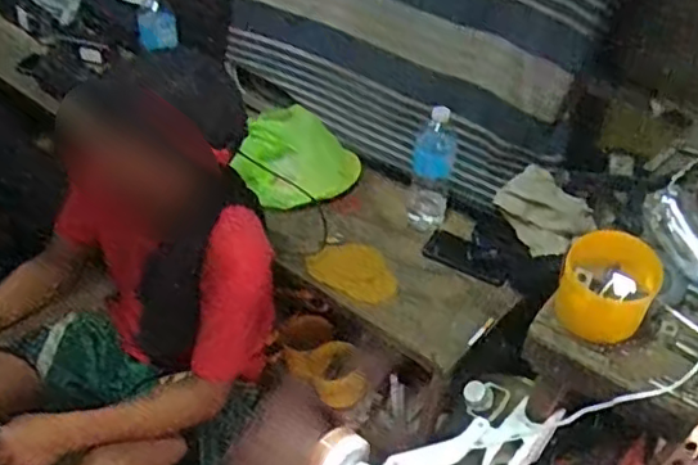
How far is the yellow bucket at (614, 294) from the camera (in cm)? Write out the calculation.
Edge pixels: (607, 229), (607, 345)
Real span ≈ 14.6 cm
Span in the image = 345 - 229 = 116 px
Focal length ≈ 730 px
Depth = focal length * real span / span in the image = 730 * 14.6 / 116 = 91.9 cm
